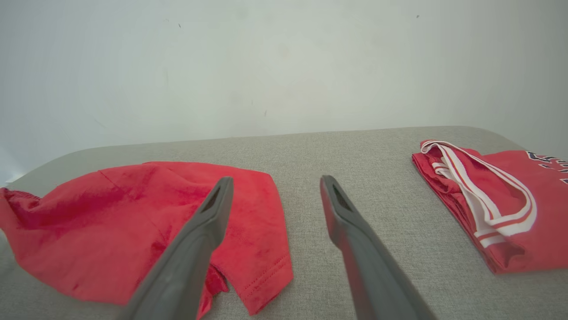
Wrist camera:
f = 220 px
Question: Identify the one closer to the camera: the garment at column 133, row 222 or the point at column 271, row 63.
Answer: The garment at column 133, row 222.

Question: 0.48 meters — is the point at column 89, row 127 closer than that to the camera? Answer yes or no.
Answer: no

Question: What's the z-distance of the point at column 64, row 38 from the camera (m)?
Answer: It's about 0.566 meters away.

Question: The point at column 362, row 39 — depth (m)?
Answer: It's 0.504 meters away.

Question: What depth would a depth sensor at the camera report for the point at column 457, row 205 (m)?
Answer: I'd say 0.222 meters.

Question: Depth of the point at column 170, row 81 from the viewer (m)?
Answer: About 0.604 meters from the camera.

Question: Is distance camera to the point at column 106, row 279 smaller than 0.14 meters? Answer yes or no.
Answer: no

